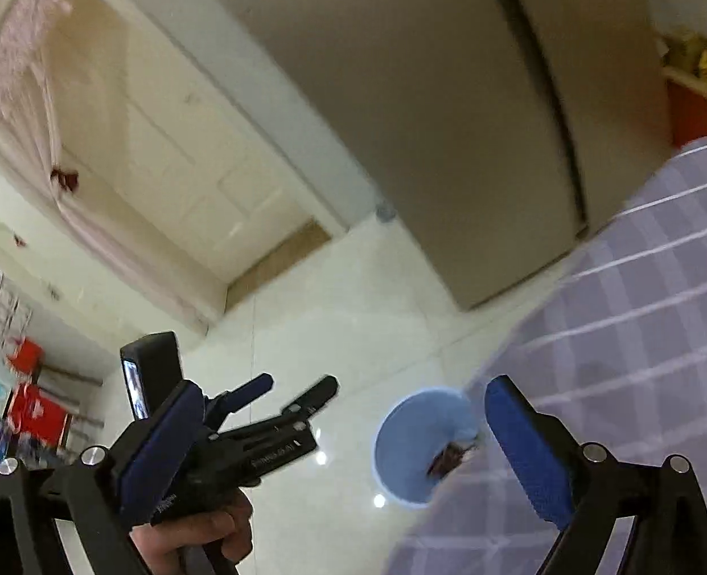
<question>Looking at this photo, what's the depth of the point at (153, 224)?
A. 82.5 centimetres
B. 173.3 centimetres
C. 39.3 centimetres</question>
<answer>B. 173.3 centimetres</answer>
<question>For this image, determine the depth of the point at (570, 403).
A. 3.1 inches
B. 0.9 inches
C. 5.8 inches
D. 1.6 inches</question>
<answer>C. 5.8 inches</answer>
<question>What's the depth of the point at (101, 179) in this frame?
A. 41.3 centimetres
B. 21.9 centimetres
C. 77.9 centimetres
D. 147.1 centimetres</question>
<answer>D. 147.1 centimetres</answer>
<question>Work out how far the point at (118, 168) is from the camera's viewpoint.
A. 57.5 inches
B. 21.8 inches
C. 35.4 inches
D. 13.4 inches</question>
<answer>A. 57.5 inches</answer>
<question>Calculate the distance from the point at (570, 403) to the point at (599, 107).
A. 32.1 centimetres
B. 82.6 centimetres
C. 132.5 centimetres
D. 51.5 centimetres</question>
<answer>B. 82.6 centimetres</answer>
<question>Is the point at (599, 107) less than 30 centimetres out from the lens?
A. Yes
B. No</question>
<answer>B. No</answer>
